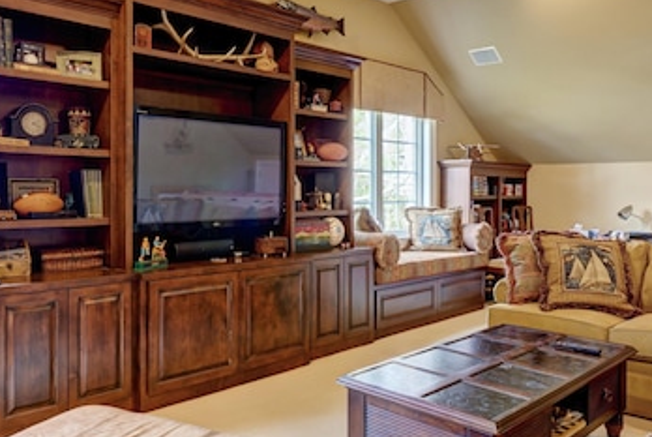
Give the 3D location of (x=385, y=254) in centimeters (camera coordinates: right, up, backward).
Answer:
(45, -27, -454)

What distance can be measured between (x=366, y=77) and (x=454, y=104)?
160 cm

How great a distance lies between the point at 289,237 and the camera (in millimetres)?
3889

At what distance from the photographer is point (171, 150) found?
3289mm

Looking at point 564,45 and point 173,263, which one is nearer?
point 173,263

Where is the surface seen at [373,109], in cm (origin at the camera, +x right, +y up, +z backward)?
(44, 103, -539)

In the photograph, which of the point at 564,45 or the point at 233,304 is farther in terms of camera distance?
the point at 564,45

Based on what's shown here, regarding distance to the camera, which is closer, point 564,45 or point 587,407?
point 587,407

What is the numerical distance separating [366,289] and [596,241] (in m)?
1.62

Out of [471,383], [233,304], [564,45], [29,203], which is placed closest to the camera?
[471,383]

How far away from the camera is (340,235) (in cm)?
437

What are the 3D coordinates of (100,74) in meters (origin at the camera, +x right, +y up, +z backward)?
(-1.26, 0.80, -3.11)

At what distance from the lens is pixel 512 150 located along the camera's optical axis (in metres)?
6.87

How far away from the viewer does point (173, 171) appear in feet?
10.9

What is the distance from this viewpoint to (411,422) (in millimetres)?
2136

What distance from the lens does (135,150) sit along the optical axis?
3.10 m

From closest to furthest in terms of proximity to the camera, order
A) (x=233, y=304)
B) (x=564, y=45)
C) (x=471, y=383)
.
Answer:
(x=471, y=383)
(x=233, y=304)
(x=564, y=45)

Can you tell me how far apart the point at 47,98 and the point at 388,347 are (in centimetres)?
288

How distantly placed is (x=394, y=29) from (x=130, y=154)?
11.6 ft

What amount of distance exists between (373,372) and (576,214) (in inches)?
199

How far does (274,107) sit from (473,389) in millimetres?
2462

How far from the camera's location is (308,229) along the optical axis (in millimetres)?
4172

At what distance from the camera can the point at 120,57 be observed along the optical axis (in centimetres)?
305
